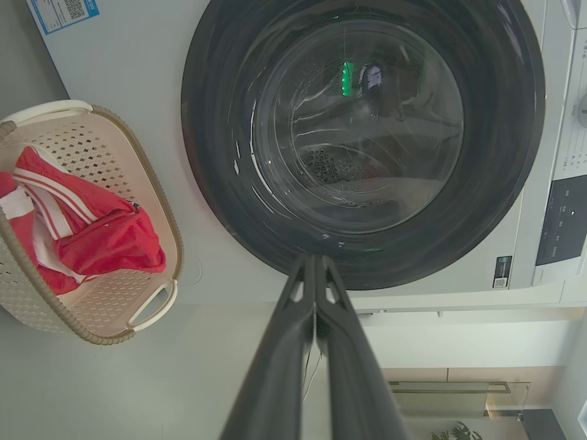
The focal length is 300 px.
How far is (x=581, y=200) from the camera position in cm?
38.6

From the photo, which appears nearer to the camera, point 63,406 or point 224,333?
point 63,406

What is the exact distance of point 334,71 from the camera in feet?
1.368

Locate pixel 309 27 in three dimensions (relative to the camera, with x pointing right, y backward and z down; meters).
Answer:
(0.021, -0.384, -0.244)

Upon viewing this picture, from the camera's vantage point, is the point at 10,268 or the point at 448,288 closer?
the point at 10,268

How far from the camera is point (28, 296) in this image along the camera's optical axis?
300 millimetres

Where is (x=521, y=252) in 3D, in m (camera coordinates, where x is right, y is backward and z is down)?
(0.359, -0.431, 0.050)

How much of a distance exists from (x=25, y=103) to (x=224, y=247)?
352mm

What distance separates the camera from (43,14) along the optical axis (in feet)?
1.403

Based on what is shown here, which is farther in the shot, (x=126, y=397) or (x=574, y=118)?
(x=126, y=397)

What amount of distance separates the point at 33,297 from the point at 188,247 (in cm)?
26.1

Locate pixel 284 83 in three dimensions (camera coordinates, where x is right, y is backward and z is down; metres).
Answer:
(-0.012, -0.429, -0.191)

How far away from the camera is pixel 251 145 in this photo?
448 mm

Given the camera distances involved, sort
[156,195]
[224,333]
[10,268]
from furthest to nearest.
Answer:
[224,333] > [156,195] > [10,268]

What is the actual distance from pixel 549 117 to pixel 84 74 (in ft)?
2.088

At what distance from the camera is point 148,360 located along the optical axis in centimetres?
60.3

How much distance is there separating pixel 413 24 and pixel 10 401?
0.687m

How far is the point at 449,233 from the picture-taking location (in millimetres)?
413

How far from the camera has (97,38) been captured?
0.426m

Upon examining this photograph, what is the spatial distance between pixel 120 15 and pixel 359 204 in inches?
16.49

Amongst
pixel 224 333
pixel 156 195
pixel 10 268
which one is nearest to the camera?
pixel 10 268

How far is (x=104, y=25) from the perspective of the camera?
0.418 metres

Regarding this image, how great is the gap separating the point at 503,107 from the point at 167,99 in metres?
0.442
